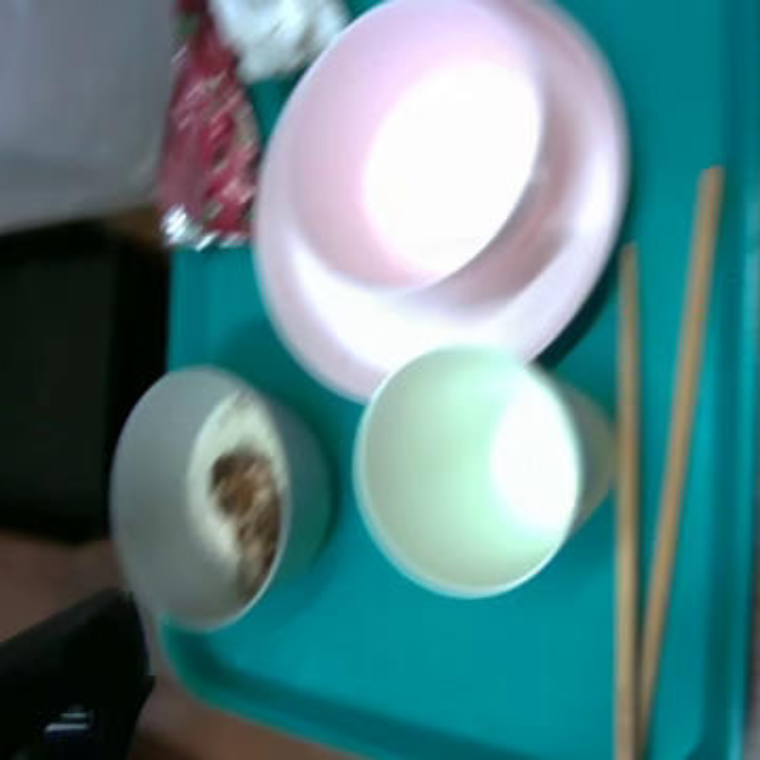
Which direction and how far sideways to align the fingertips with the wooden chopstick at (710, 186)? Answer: For the wooden chopstick at (710, 186): 9.0 centimeters right.
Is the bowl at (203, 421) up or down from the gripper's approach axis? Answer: Move down.
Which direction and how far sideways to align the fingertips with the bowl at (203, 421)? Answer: For the bowl at (203, 421): 14.2 centimeters left.
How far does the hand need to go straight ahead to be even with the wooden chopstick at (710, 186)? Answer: Roughly 19.2 centimeters ahead of the tips.
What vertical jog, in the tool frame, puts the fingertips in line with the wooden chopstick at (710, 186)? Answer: Move 3.0 centimeters up.
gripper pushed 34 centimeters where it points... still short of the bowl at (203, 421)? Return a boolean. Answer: false
